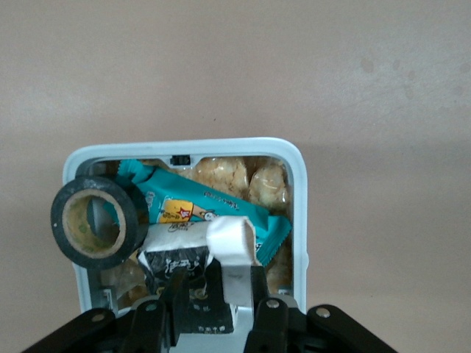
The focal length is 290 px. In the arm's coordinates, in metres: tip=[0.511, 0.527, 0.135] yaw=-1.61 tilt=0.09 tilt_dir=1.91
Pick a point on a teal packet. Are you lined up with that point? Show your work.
Teal packet: pixel (177, 198)
Where the gripper would land: (219, 277)
Error right in the image ≈ -0.029 m
Error up in the image ≈ 0.043 m
Image right, in the arm's axes = (cos(yaw), sin(yaw)) = (cos(-1.61), sin(-1.61)) = (-0.039, -0.999)
Image up, in the arm's axes = (-sin(yaw), cos(yaw)) = (0.999, -0.039)
Move = error right × image right + error up × image up = -0.029 × (-0.039, -0.999) + 0.043 × (0.999, -0.039) = (0.044, 0.027) m
New position = tip + move = (0.511, 0.527) + (0.044, 0.027) = (0.555, 0.554) m
Length of the move = √(0.044² + 0.027²) = 0.052 m
Lined up (within 0.02 m)? 0.052 ≥ 0.02, so no
